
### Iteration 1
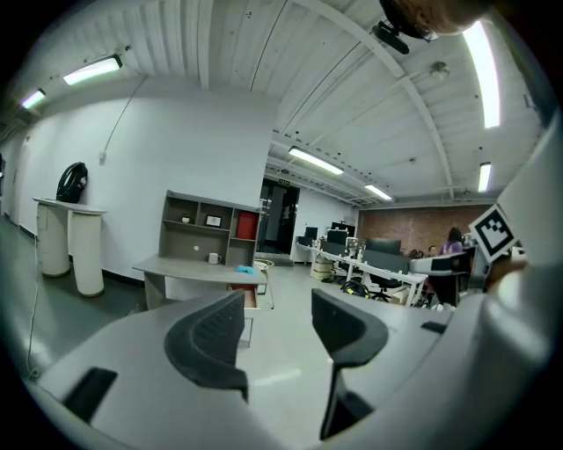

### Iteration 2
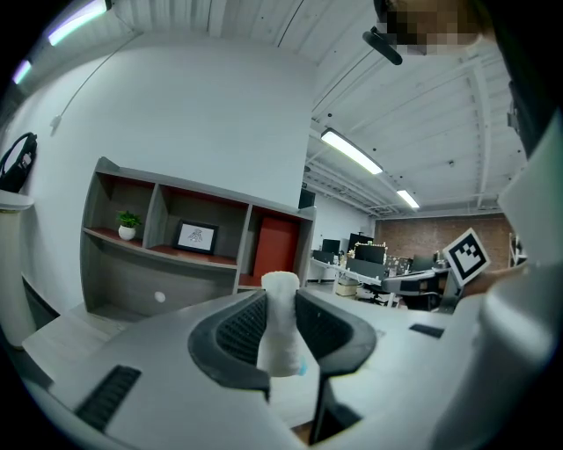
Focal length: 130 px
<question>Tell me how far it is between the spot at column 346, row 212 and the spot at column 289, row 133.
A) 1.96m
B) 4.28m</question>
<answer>B</answer>
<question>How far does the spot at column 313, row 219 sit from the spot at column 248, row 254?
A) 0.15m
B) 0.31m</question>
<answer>B</answer>
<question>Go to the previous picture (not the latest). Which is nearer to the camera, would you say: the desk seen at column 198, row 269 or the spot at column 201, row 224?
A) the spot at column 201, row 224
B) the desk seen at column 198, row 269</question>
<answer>B</answer>
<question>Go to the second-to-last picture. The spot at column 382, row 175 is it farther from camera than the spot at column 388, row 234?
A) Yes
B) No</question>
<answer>B</answer>
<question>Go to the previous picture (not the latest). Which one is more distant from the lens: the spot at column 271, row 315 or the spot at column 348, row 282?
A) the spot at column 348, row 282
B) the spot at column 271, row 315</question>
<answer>A</answer>
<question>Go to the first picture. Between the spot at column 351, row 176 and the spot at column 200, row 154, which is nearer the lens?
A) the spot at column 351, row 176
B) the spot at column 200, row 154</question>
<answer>B</answer>
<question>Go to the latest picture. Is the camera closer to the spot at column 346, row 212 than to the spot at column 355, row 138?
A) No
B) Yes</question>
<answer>A</answer>
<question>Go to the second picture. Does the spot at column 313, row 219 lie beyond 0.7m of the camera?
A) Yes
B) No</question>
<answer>B</answer>
